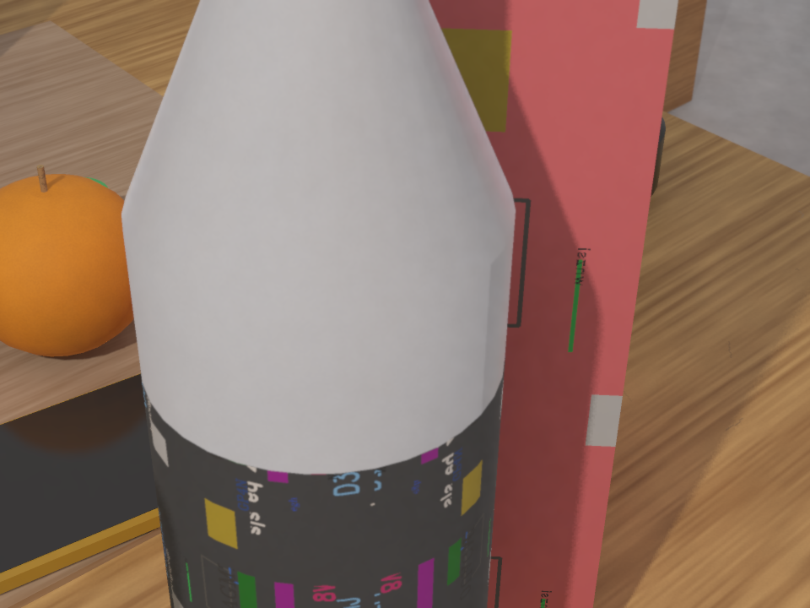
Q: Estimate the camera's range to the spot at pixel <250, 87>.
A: Somewhere near 22.4 cm.
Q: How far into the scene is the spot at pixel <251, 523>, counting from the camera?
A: Looks like 26.3 cm.
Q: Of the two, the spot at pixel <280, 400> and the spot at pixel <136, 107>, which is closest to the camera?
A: Should be the spot at pixel <280, 400>.
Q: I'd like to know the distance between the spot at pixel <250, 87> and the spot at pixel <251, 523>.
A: Roughly 8.8 cm in a straight line.
